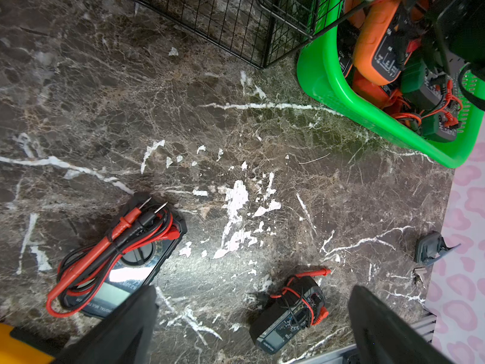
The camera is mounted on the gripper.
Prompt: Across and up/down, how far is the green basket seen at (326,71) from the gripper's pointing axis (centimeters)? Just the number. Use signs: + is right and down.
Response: (+7.5, -8.8)

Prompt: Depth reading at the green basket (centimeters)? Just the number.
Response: 20.4

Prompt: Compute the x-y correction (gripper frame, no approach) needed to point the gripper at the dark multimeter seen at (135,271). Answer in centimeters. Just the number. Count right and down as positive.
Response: (-11.9, +8.2)

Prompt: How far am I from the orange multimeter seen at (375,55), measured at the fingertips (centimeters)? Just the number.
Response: 25.3

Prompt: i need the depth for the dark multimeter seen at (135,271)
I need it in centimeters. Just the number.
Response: 20.8

